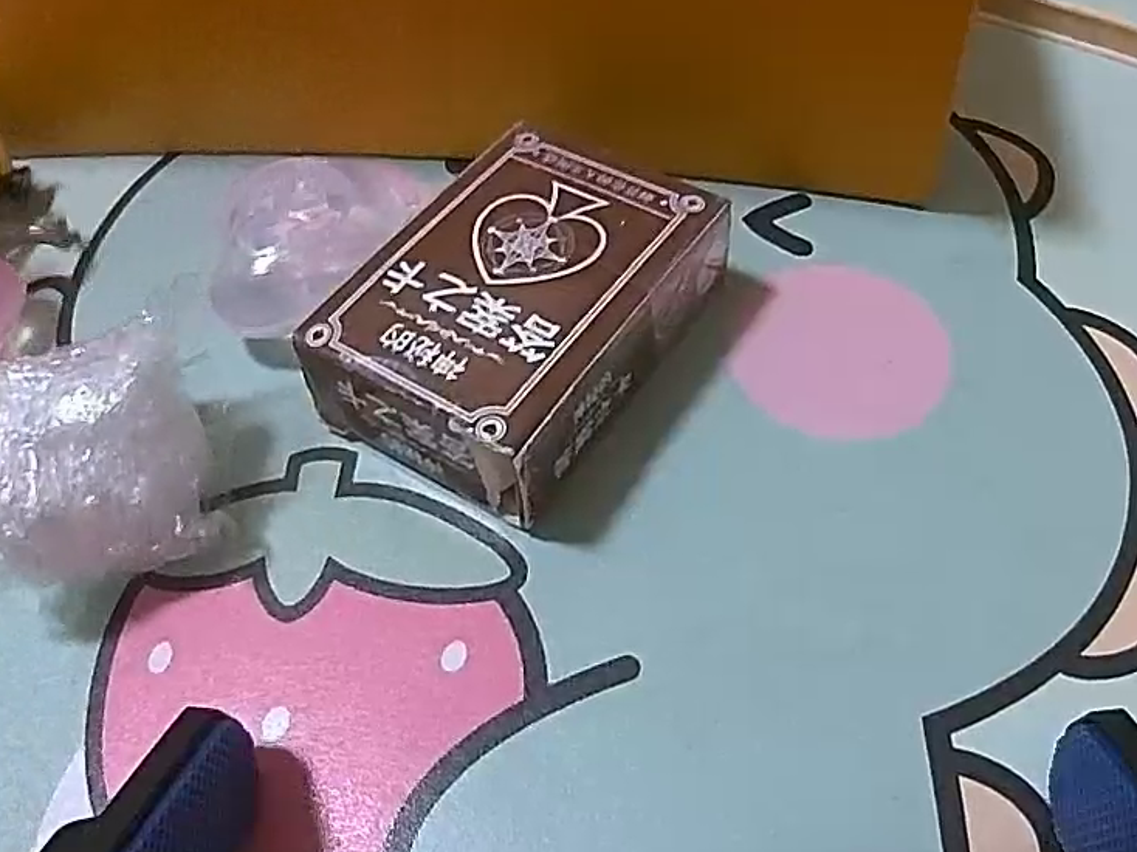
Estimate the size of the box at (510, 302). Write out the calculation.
Actual span: about 5.5 cm
Edge pixels: (395, 456), (614, 165)
Span in pixels = sqrt((614 - 395)^2 + (456 - 165)^2) = 364 px
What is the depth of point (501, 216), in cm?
13.6
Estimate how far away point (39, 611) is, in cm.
12.5
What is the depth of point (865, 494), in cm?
13.4
